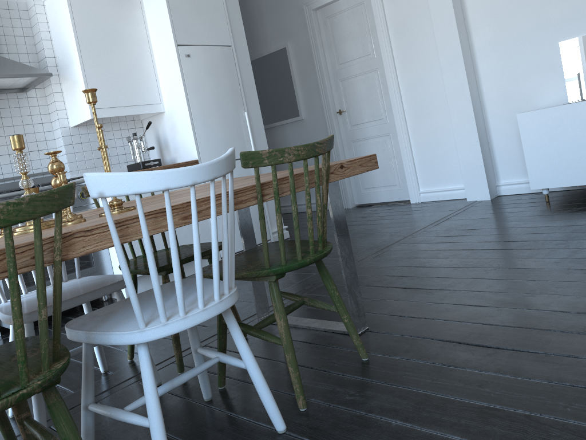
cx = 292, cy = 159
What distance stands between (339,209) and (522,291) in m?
0.89

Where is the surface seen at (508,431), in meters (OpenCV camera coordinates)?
(0.54, 0.68, 1.26)

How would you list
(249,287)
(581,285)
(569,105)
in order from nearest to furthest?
(581,285)
(249,287)
(569,105)

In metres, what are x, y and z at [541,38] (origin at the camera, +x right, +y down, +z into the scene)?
(2.11, -1.03, 4.28)

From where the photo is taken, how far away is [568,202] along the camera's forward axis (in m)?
3.81

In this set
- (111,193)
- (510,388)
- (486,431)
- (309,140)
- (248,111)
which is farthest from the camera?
(309,140)

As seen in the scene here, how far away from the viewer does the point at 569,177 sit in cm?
379

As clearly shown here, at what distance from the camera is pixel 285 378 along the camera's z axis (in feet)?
5.95

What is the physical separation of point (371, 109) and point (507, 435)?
4.54 m

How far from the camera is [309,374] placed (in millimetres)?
1808

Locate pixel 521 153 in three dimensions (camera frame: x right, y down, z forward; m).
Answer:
(2.05, -0.06, 4.54)

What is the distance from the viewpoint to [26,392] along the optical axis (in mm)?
992

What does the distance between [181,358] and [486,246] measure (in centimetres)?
192

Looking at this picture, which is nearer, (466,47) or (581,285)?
(581,285)

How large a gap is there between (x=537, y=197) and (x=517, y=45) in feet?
4.37

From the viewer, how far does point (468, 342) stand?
5.92ft

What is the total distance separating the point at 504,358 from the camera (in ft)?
5.39

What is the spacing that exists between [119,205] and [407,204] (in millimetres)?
4086

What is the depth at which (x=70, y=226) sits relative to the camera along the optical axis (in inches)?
55.1

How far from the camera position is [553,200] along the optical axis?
4.01 meters

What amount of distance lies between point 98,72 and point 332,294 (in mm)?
2866

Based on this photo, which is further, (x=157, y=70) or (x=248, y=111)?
(x=248, y=111)
